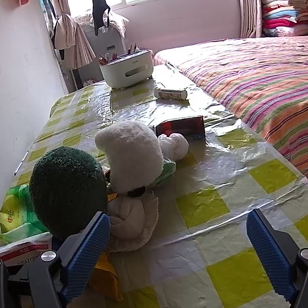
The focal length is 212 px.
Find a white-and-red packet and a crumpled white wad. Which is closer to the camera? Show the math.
White-and-red packet: at (23, 248), depth ≈ 18.6 cm
Crumpled white wad: at (176, 144), depth ≈ 32.0 cm
Comparison: 18.6 < 32.0
Closer to the camera: white-and-red packet
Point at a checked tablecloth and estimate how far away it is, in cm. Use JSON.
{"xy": [212, 283], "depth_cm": 17.9}
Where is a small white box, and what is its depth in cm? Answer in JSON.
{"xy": [171, 93], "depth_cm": 58.0}
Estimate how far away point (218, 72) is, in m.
0.73
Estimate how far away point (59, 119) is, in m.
0.68
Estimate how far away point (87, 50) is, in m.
1.59
